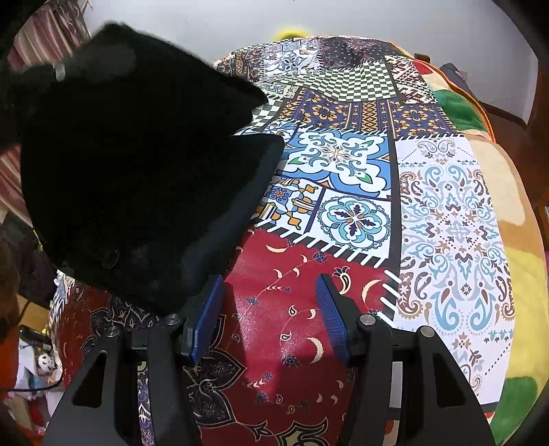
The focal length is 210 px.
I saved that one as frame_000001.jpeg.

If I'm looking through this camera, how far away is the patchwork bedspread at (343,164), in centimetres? Close to 21.9 cm.
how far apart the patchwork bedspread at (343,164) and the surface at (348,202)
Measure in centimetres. Roughly 6.4 cm in a straight line.
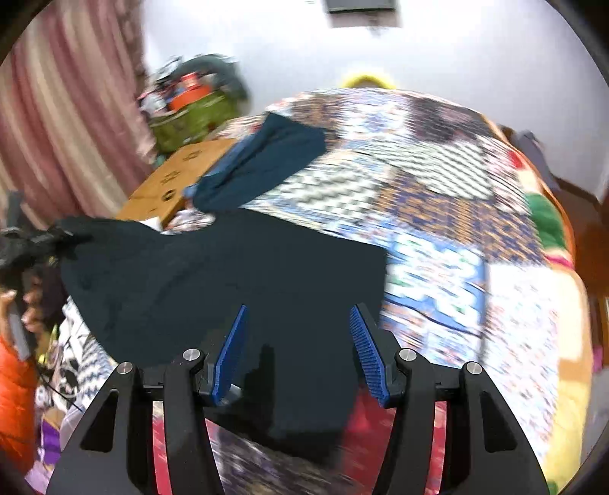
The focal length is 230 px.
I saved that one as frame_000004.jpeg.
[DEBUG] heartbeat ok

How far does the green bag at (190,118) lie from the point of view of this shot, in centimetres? The green bag at (190,118) sits about 127.2 cm away.
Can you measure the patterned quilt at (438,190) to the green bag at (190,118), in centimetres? Estimated: 153.9 cm.
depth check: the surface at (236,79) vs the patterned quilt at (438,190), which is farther I'd go with the surface at (236,79).
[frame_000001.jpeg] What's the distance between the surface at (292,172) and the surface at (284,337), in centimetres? 15.7 cm or so.
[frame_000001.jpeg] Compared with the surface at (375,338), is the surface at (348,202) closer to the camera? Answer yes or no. no
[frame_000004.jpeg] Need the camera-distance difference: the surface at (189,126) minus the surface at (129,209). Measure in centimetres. Looks like 63.5 cm.
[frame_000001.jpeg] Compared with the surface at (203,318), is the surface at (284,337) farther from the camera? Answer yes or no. yes
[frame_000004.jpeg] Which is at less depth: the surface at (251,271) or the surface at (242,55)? Should be the surface at (251,271).
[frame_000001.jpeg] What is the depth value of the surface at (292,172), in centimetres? Roughly 21.0 cm from the viewpoint.
